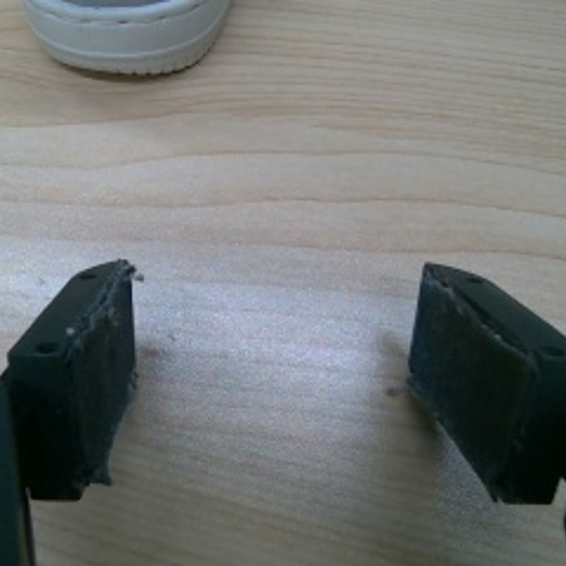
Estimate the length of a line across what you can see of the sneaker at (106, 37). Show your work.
True size ≈ 4.9 cm
Edge pixels: (41, 37), (215, 37)
Size in the image = 215 - 41 = 174 px
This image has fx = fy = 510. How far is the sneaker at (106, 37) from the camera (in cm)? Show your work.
Depth = focal length * true size / size in the image = 510 * 4.9 / 174 = 14.4 cm
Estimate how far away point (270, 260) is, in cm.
12.1
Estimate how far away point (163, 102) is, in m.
0.15
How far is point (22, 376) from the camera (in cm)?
6.4
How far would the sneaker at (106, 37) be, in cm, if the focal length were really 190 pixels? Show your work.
Depth = focal length * true size / size in the image = 190 * 4.9 / 174 = 5.4 cm
